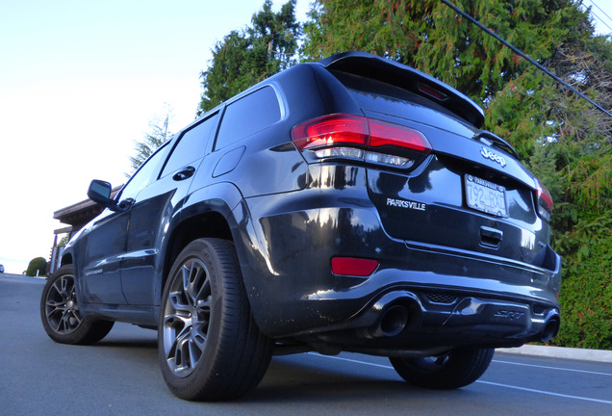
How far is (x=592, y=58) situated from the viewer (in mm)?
17469

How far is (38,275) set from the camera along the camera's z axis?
43375mm

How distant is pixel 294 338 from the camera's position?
2.78 meters

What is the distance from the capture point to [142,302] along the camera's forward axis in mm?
3949

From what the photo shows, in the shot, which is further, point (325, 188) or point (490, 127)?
point (490, 127)

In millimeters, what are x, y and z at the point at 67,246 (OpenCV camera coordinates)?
(-2377, 379, 5664)

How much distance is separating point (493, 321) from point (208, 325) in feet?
4.86

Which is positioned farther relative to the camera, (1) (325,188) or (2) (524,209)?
(2) (524,209)

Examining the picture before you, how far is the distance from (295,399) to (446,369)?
4.36ft

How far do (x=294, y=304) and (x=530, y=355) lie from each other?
26.6 ft

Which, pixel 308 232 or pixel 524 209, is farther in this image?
pixel 524 209

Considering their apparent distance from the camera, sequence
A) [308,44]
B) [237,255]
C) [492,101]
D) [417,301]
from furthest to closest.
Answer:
[308,44]
[492,101]
[237,255]
[417,301]

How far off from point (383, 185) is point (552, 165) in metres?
10.4

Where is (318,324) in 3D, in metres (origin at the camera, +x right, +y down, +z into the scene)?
(0.06, 0.53, 2.58)

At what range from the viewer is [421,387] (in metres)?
4.23

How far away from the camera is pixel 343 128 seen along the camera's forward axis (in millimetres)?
2646

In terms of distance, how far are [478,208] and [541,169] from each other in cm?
970

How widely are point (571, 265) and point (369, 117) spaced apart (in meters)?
9.91

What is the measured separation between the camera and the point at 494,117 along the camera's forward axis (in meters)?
14.3

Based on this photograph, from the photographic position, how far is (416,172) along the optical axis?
278 cm

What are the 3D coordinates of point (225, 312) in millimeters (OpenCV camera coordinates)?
(-402, 523, 2842)

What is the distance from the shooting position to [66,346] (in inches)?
209

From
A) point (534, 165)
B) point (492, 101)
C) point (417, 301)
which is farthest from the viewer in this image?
point (492, 101)
